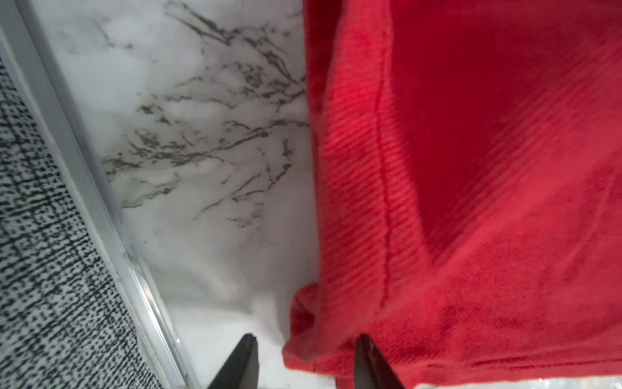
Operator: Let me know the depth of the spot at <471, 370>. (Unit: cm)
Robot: 11.2
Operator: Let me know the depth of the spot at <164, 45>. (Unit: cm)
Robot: 7.8
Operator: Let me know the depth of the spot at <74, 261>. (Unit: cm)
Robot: 13.1
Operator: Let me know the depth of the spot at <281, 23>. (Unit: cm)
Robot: 7.9
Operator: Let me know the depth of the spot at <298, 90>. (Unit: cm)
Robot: 8.4
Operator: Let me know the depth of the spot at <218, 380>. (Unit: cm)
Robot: 6.9
